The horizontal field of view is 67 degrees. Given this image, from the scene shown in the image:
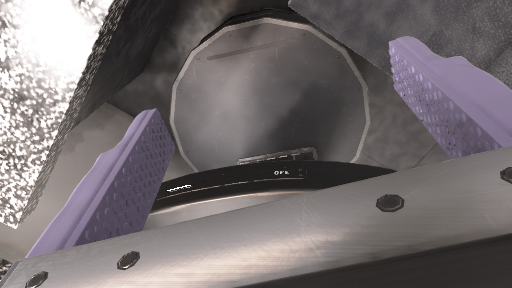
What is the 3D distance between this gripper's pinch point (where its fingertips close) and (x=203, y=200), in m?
0.305

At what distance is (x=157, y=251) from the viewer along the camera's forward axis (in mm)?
75

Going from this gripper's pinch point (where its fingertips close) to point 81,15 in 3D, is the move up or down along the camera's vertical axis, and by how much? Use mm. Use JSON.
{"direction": "up", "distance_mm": 147}

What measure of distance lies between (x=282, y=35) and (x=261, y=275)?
1006 mm

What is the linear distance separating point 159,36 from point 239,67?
14.57 inches

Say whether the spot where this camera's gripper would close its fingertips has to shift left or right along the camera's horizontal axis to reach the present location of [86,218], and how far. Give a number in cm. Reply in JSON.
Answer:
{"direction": "left", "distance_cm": 6.0}

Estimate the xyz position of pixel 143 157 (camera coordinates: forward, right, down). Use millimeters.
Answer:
(159, -46, 6)

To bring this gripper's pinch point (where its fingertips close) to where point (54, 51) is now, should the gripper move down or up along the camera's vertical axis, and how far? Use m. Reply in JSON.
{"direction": "up", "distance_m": 0.106}

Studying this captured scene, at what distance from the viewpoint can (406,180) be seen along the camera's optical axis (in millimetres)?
71

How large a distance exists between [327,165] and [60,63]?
0.394 meters

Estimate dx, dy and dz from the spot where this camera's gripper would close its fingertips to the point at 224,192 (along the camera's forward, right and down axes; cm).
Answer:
(28.5, -4.7, 8.1)

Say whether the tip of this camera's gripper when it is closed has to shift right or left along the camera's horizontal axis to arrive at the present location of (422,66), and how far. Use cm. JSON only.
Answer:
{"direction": "right", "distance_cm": 5.1}

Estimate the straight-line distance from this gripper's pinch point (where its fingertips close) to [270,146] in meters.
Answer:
0.977

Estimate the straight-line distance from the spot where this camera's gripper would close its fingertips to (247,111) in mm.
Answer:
936

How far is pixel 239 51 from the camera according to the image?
104.2 cm

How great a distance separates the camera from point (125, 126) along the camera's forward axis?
1.348 metres

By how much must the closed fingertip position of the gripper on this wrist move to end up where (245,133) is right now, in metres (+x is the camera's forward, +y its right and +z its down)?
(0.963, -0.040, -0.010)

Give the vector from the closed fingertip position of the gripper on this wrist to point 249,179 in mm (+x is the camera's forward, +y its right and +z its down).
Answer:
(299, -17, 66)

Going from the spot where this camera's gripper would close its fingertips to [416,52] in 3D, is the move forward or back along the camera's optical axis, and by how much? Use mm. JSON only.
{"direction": "back", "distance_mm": 36}

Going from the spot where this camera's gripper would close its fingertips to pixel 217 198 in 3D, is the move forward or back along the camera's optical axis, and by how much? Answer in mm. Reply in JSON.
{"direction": "forward", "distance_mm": 280}
